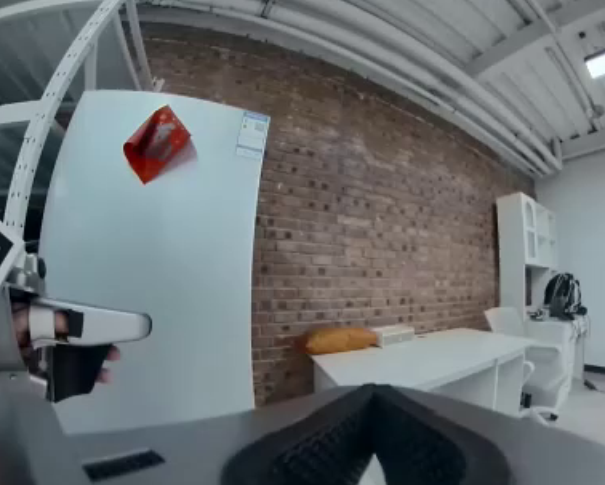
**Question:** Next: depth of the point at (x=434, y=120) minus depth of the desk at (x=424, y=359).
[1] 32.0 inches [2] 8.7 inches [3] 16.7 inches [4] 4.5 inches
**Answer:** 1

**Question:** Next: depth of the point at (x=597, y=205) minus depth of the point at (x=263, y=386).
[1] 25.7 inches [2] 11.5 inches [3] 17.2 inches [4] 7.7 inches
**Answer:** 2

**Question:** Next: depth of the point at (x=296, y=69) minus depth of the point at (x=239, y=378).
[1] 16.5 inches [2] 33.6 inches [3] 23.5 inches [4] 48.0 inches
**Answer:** 2

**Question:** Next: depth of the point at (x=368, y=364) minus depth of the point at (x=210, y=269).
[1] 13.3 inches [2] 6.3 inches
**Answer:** 1

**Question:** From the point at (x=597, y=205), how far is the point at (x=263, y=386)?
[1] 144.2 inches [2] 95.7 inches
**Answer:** 1

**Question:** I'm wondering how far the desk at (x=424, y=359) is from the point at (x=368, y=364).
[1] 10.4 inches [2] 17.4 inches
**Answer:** 1

